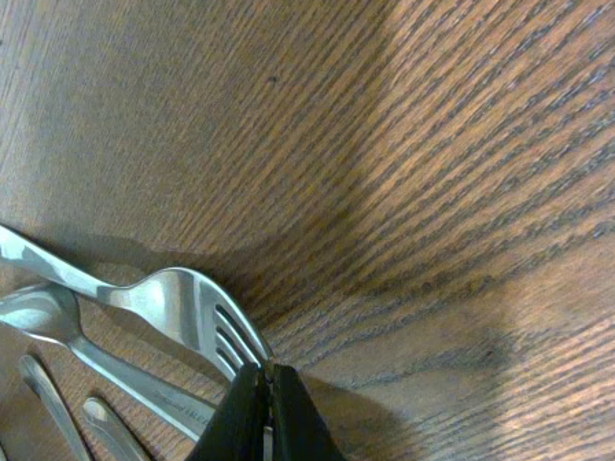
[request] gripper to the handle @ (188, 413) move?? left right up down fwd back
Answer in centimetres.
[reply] Left: 2.5 centimeters, then down: 4.4 centimeters, then forward: 3.2 centimeters
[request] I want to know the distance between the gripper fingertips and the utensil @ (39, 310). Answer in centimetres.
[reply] 11.5 centimeters
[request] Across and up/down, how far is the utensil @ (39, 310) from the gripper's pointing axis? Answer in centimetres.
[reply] Left: 8.7 centimeters, then down: 3.1 centimeters
